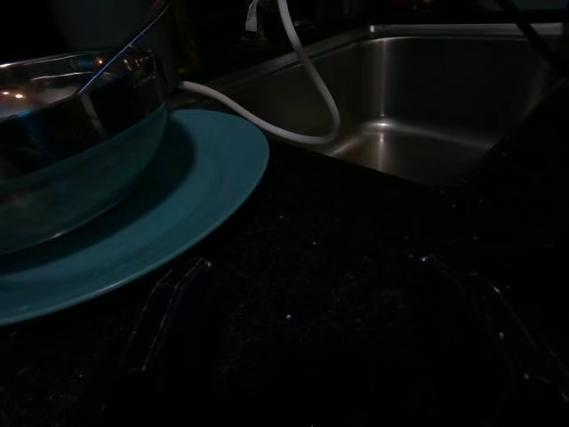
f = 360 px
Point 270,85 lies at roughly 525 millimeters from the camera.
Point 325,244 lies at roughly 154 millimeters from the camera.
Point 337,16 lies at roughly 640 millimeters from the camera.
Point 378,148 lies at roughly 639 millimeters from the camera.
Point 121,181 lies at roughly 183 millimeters from the camera.
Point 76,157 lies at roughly 152 millimeters from the camera.
